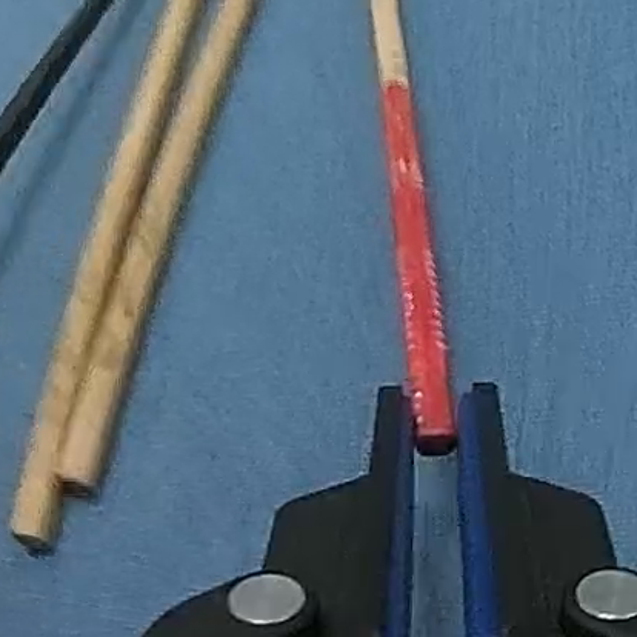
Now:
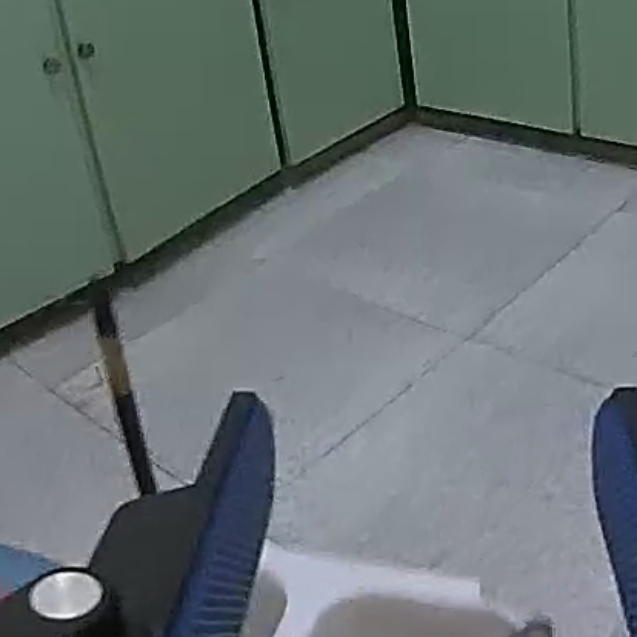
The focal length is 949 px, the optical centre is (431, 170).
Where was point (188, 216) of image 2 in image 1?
out of view
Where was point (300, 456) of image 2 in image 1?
out of view
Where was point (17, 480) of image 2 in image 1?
out of view
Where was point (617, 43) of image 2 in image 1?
out of view
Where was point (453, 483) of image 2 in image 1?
out of view
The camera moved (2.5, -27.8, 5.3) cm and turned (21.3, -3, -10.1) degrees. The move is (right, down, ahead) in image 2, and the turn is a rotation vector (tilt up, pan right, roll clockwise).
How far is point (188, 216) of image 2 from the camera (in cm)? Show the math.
Same point in image 1: out of view, so can't triangulate
Depth: about 180.6 cm
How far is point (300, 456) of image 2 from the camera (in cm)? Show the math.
Same point in image 1: out of view, so can't triangulate
Depth: about 126.0 cm
